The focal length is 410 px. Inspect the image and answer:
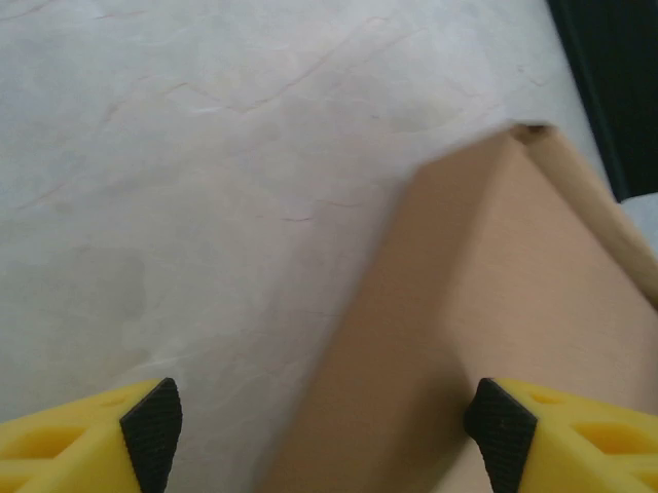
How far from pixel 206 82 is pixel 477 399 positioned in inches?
4.49

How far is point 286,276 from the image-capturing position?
0.425ft

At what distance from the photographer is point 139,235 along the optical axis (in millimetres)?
109

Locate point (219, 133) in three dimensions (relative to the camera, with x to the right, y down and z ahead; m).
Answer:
(-0.031, -0.035, 0.122)

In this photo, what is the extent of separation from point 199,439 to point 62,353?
0.043 metres

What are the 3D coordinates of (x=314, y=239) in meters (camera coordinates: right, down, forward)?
(-0.003, -0.003, 0.136)

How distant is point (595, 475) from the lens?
54 millimetres

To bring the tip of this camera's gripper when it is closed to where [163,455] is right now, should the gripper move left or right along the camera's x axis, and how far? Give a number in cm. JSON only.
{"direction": "left", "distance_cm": 3.5}

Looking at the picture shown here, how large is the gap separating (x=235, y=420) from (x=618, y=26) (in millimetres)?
257

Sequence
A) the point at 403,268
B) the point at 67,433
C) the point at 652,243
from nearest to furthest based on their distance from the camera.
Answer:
the point at 67,433, the point at 403,268, the point at 652,243

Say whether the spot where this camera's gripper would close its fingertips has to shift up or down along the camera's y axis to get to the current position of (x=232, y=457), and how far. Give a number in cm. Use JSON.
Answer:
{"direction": "down", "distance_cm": 2.6}

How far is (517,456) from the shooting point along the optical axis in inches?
2.93

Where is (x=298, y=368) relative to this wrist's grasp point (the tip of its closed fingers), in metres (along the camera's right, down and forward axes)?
(-0.009, 0.003, 0.036)

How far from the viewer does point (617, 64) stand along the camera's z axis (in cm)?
21.3

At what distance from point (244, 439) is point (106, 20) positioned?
0.408 feet

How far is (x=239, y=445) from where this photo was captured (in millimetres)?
118

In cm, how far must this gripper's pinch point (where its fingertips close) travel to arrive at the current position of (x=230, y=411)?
3.9

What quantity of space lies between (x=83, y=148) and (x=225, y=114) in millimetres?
41

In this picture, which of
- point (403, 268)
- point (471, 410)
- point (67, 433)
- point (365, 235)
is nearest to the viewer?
point (67, 433)

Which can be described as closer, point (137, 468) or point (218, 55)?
point (137, 468)

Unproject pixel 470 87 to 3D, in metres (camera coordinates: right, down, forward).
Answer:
(0.067, -0.073, 0.183)

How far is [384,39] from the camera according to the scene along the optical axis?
15.8 centimetres

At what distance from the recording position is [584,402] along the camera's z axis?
7.5 centimetres

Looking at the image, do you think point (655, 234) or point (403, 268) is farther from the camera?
point (655, 234)

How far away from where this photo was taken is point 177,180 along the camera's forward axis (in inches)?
4.53
